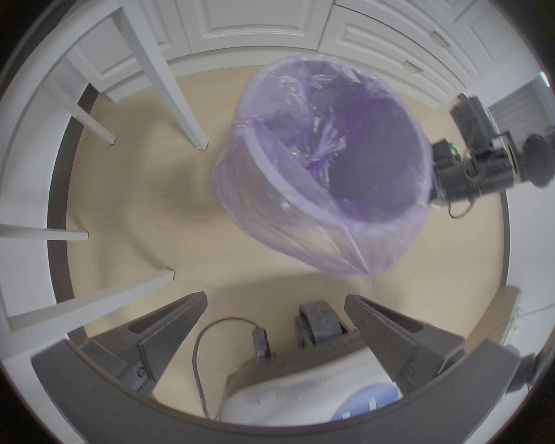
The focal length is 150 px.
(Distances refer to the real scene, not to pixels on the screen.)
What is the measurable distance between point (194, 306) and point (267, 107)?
0.651ft

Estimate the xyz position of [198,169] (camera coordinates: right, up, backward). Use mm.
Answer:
(-196, 132, -345)

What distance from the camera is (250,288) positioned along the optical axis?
33.5 centimetres

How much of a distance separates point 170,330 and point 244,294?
0.999ft

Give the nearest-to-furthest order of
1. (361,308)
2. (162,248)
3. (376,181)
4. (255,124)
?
(361,308) → (255,124) → (376,181) → (162,248)

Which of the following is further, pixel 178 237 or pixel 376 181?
pixel 178 237

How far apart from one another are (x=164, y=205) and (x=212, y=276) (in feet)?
0.698

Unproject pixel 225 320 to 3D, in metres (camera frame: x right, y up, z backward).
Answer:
(-0.125, -0.241, -0.322)

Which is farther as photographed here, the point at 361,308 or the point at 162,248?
the point at 162,248

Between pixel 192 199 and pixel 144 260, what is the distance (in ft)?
0.680

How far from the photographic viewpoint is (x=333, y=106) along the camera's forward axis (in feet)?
0.649

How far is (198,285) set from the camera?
1.060 feet

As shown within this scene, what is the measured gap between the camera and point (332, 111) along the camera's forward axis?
0.207 metres

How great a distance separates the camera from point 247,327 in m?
0.326

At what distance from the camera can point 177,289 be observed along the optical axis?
0.316m

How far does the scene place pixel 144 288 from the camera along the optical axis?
0.669 feet

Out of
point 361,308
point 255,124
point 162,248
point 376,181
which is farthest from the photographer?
point 162,248

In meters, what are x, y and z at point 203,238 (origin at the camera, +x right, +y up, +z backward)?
(-0.172, -0.039, -0.333)

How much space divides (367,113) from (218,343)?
0.580 m

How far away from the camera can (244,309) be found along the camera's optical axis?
33.0 centimetres

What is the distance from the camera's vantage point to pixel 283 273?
0.346m

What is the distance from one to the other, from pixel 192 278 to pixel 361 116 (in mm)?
474

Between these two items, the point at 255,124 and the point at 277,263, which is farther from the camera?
the point at 277,263
